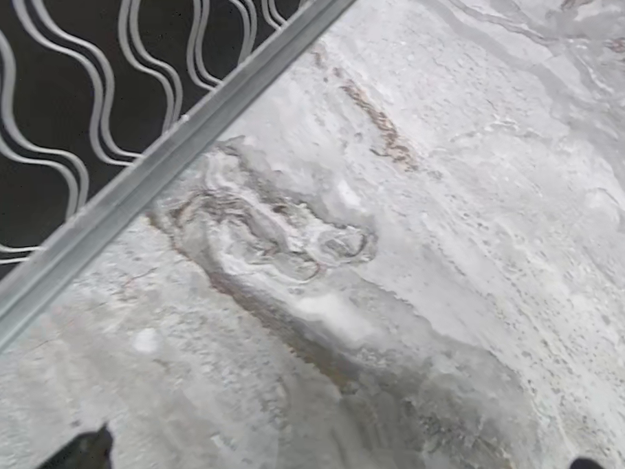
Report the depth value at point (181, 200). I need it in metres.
0.245 m.
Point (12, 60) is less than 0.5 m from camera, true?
Yes.
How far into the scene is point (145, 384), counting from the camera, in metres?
0.194 m.
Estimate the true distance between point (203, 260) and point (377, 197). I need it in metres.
0.093 m.
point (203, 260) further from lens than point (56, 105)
No.
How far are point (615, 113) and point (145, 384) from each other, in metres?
0.294 m.
